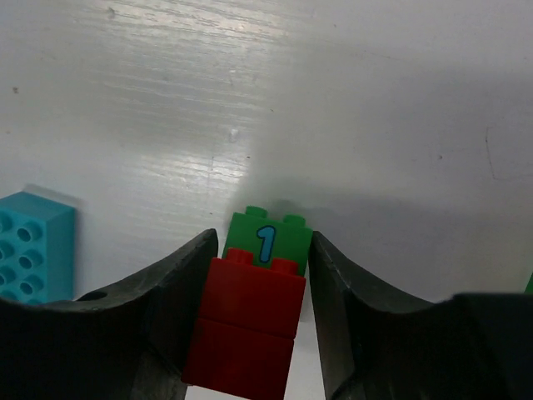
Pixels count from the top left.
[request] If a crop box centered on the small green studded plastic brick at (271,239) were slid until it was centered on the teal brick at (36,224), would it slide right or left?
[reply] Left.
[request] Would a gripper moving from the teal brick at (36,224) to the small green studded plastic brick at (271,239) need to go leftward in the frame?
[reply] No.
